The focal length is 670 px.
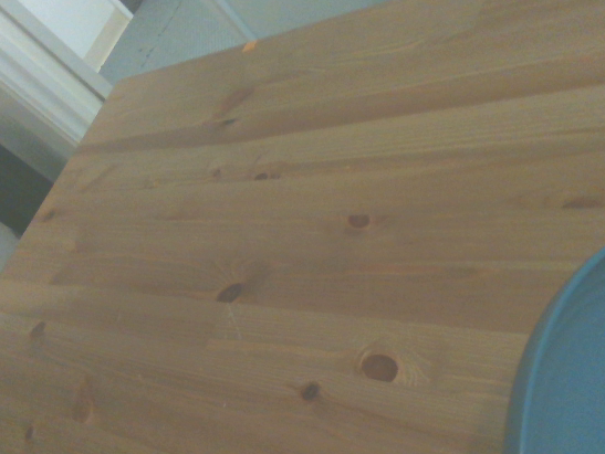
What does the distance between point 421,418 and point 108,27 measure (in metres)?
3.42

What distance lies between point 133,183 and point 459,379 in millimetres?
545

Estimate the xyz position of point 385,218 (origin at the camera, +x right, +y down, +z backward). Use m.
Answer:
(0.068, -0.007, -0.550)

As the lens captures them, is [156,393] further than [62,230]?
No

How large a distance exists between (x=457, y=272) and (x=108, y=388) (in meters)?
0.36

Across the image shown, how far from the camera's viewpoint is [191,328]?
620 mm

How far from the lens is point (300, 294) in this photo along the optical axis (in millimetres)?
560

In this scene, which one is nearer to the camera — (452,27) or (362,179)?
(362,179)

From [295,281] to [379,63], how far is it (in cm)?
24.6

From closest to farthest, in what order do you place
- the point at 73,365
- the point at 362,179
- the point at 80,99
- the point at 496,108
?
the point at 496,108, the point at 362,179, the point at 73,365, the point at 80,99

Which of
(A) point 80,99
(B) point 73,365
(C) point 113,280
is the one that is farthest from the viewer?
(A) point 80,99

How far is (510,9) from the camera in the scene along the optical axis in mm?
594

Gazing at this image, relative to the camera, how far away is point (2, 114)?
2143mm

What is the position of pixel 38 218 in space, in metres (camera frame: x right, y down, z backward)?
(-0.378, -0.013, -0.964)

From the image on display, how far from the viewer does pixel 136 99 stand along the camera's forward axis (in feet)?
3.25

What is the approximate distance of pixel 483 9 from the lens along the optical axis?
2.020 feet

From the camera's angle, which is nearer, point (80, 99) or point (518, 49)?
point (518, 49)

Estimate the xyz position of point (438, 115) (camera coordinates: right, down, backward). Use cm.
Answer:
(11.6, -9.6, -57.7)

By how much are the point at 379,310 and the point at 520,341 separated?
111 millimetres

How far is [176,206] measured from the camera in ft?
2.49

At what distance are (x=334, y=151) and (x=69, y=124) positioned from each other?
1.68m

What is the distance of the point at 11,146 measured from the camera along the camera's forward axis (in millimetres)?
2327

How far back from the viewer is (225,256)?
0.65 meters
